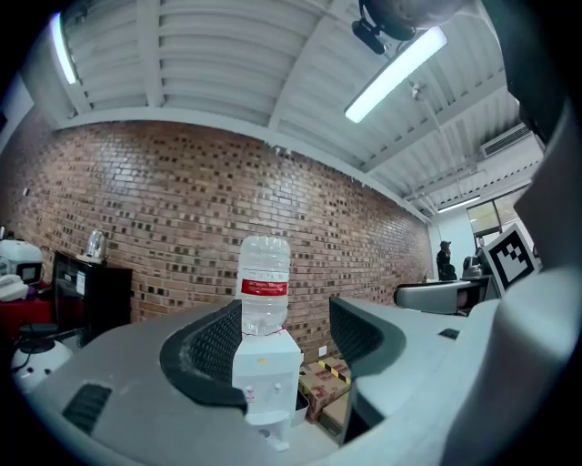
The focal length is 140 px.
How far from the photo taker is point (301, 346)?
38.63 inches

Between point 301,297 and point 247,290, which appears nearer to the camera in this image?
point 247,290

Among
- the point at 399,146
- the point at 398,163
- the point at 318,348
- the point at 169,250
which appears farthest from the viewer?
the point at 398,163

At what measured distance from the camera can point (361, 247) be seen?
1562 mm

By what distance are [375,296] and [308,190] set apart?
1.548 metres

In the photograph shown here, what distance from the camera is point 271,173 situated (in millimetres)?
1249

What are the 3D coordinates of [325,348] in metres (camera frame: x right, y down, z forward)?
(0.335, 1.113, 1.059)

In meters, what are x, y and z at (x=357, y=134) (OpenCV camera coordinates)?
(0.950, -1.372, 1.570)

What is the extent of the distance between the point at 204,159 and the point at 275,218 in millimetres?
818

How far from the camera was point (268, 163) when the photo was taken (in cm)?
126.3

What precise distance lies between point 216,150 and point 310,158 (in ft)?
3.423

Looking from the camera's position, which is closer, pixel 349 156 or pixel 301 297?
pixel 301 297

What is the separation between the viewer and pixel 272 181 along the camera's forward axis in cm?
123.1

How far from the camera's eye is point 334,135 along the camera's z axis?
1640 mm

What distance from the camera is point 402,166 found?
78.74 inches

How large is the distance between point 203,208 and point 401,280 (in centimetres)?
291.0

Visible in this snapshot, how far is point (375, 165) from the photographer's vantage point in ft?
6.343
